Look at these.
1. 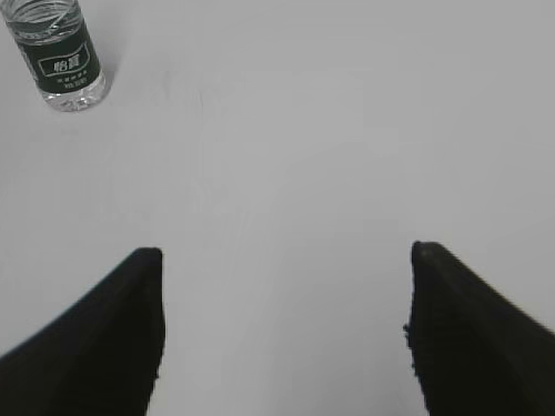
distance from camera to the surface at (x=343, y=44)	21.7 inches.
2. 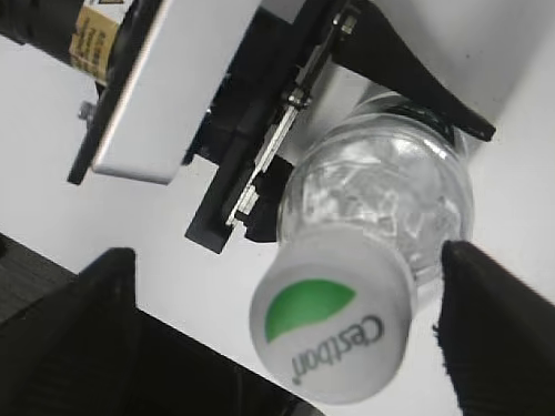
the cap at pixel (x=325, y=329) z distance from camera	4.0 inches.
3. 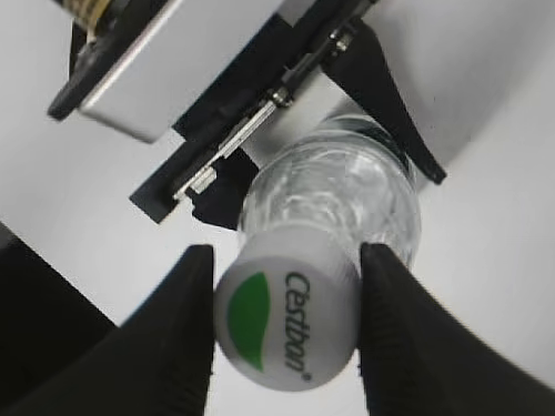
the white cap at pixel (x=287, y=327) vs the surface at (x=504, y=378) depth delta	1.4 inches.
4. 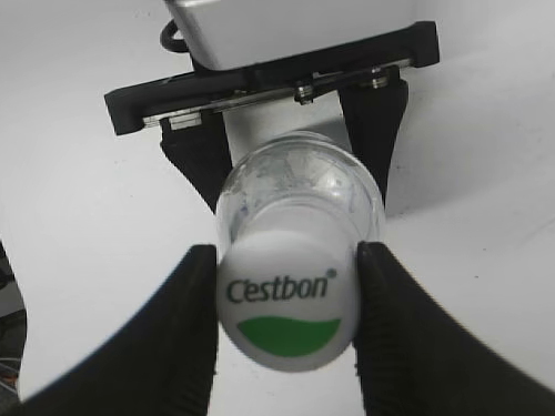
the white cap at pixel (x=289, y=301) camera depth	4.2 inches.
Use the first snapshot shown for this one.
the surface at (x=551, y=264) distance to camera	15.6 inches.
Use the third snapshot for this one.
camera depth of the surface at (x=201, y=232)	12.2 inches.
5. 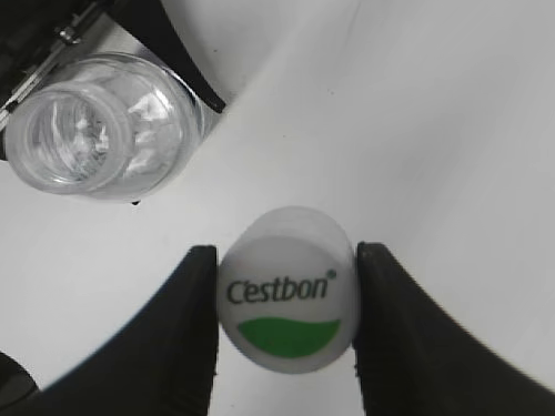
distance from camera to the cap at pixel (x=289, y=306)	4.2 inches.
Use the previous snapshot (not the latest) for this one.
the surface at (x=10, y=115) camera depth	11.9 inches.
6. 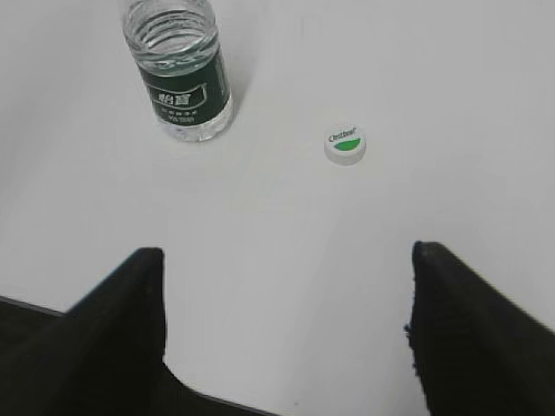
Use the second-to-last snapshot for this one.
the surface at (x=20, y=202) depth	12.6 inches.
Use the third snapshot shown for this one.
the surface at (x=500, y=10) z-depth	9.4 inches.
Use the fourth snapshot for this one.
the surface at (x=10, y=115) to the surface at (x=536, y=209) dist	11.2 inches.
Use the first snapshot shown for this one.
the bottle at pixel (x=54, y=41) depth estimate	17.0 inches.
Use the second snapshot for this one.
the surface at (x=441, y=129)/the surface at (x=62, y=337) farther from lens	The surface at (x=441, y=129).
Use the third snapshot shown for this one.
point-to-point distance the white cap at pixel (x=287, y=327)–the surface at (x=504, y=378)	1.7 inches.
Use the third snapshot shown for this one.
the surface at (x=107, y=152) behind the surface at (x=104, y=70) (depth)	6.6 inches.
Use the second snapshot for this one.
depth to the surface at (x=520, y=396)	3.3 inches.
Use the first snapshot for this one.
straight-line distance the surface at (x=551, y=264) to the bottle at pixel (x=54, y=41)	16.3 inches.
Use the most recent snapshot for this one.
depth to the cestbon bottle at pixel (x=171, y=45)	13.2 inches.
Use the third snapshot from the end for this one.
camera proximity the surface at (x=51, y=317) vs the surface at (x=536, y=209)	The surface at (x=536, y=209).
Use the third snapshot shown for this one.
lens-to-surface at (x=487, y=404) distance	2.6 inches.
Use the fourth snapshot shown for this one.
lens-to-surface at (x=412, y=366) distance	3.0 inches.
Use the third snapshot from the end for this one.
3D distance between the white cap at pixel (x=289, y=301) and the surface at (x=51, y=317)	10.0 inches.
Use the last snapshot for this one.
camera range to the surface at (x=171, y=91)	14.3 inches.
